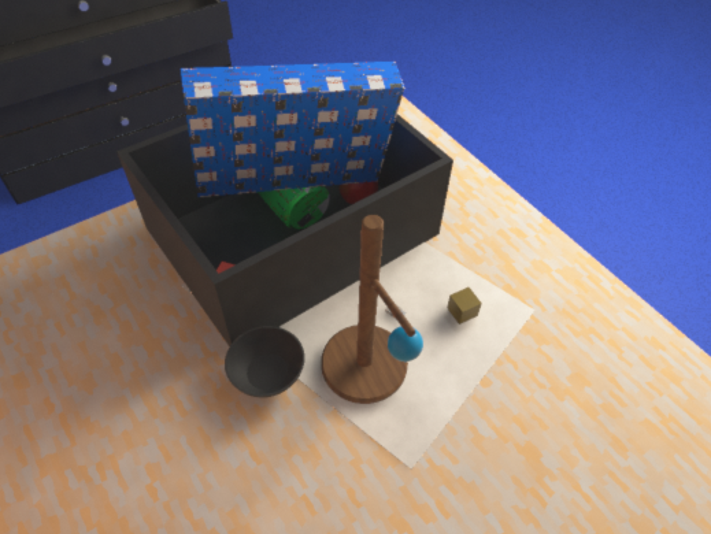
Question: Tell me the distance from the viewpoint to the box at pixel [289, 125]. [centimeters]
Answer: around 82 cm

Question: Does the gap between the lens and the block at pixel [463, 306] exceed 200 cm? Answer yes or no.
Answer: no

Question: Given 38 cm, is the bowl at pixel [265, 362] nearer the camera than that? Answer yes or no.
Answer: no

